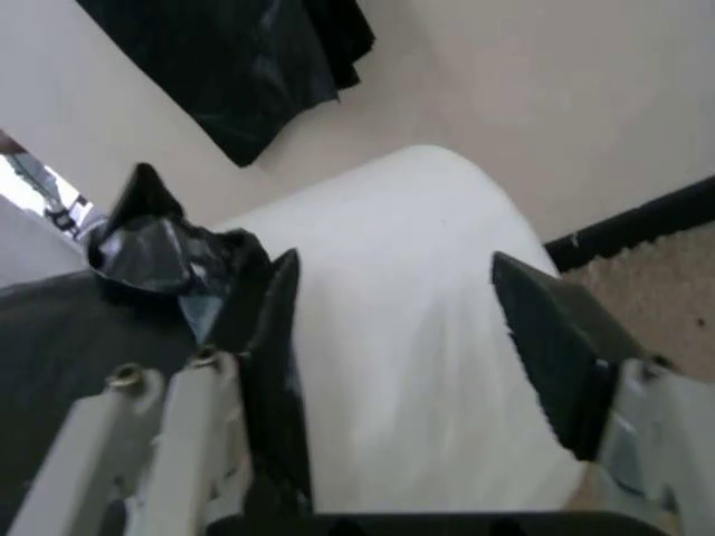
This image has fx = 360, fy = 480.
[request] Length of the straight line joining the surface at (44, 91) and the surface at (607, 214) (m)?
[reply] 0.888 m
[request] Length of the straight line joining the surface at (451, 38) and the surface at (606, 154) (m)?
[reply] 0.220 m
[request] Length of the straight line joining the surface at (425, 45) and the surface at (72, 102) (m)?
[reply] 0.584 m
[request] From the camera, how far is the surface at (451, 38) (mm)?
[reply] 399 mm
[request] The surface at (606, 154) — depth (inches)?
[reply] 17.2 in
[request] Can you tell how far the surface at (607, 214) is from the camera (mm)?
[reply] 490 mm
